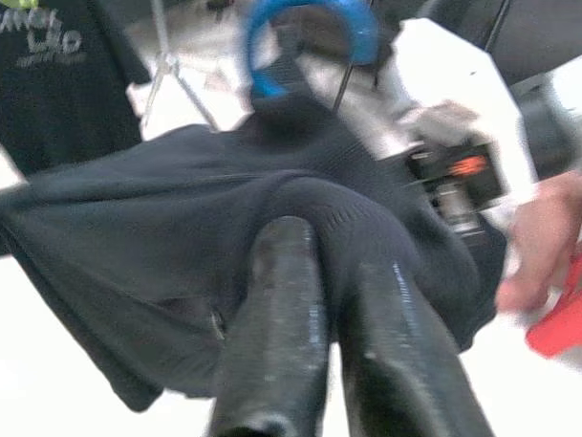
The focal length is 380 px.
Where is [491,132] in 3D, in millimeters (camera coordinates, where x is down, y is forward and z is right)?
(-41, 185, 97)

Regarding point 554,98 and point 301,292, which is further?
point 554,98

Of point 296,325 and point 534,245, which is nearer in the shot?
point 296,325

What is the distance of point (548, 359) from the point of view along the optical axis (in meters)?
0.878

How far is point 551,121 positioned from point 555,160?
0.019 metres

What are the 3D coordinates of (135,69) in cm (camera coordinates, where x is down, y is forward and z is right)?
(-30.2, 78.6, -31.6)

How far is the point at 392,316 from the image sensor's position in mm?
60

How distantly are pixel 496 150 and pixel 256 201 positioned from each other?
0.139 metres

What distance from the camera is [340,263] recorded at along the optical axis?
7.3cm

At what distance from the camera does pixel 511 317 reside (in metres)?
0.938

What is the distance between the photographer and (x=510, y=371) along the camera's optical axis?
86.1 centimetres

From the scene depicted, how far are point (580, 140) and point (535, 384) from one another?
870mm

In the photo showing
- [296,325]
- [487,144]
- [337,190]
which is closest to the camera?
[296,325]

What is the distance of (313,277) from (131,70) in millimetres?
853

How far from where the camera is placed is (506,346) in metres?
0.895

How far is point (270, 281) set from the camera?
0.064 m

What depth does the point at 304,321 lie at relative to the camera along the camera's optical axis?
0.058m

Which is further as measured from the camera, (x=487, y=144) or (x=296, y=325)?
(x=487, y=144)

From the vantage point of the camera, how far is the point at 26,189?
18.0 cm

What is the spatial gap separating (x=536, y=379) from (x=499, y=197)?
0.875 metres

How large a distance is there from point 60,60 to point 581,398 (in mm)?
1306

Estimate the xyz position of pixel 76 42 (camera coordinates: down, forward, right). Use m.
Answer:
(-0.345, 0.760, -0.420)

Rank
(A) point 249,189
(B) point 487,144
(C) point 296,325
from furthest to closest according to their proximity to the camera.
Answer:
(B) point 487,144
(A) point 249,189
(C) point 296,325
